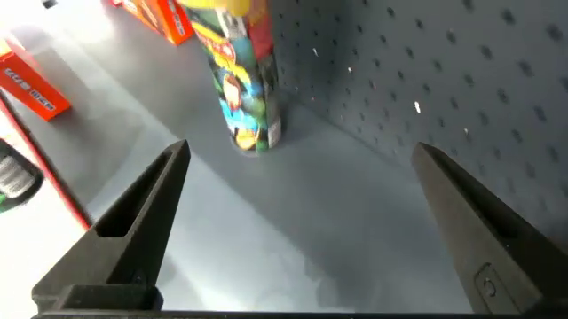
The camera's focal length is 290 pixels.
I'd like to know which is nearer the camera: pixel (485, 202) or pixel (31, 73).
Pixel (485, 202), by the look of it.
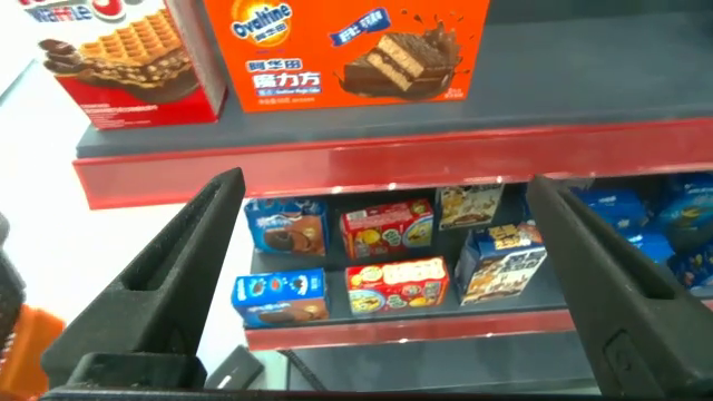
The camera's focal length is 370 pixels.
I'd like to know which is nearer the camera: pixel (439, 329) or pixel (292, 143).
Pixel (292, 143), by the look of it.
